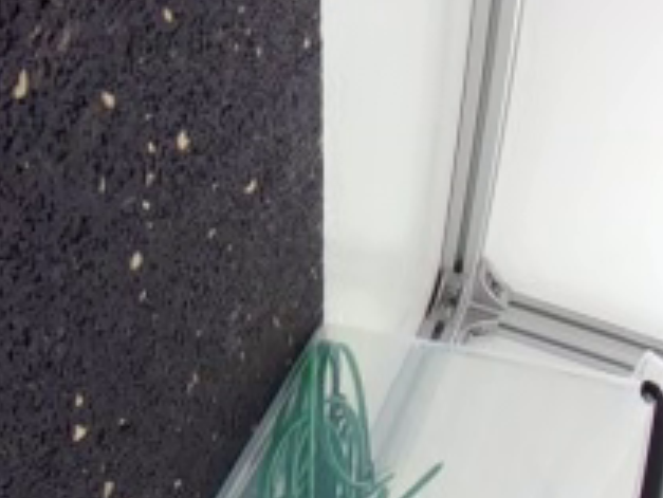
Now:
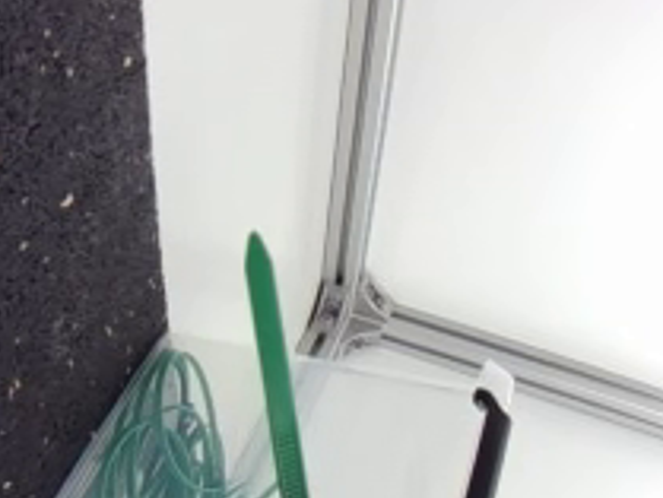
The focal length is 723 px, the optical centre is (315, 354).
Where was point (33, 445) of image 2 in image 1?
[203, 441]
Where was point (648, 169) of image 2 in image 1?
out of view
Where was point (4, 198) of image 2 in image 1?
[197, 182]
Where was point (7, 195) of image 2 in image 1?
[200, 179]
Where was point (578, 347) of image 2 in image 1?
out of view
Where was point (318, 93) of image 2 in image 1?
[446, 79]
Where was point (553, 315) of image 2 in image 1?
out of view
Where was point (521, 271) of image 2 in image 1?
[638, 260]
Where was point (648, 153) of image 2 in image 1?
out of view
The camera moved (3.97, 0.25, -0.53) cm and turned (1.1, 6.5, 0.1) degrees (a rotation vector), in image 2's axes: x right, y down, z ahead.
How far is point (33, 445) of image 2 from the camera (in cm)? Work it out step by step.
Same point in image 1: (203, 441)
Lens distortion: too large to triangulate
Depth ≈ 27.5 cm
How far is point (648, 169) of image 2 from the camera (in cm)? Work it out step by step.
Same point in image 1: out of view, so can't triangulate
Depth ≈ 62.0 cm
